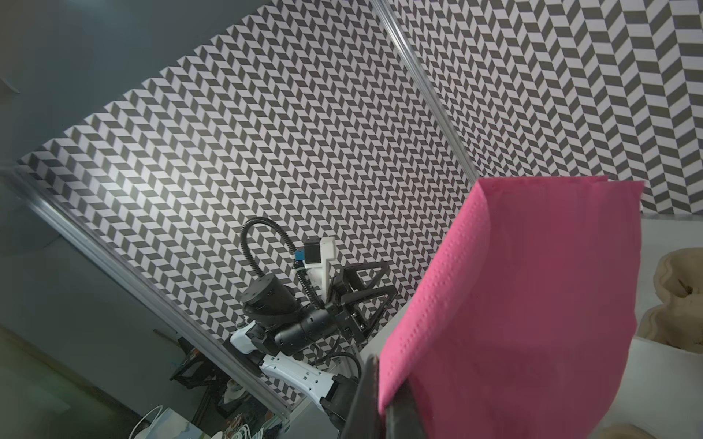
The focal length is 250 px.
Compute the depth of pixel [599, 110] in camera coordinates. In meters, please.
0.497 meters.
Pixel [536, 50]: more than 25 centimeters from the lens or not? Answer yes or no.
Yes.
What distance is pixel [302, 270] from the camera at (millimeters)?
386 millimeters.
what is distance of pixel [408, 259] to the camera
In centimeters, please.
92.5 centimeters.
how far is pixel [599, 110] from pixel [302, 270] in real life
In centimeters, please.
64.2 centimeters.
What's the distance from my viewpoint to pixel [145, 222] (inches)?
28.5 inches.
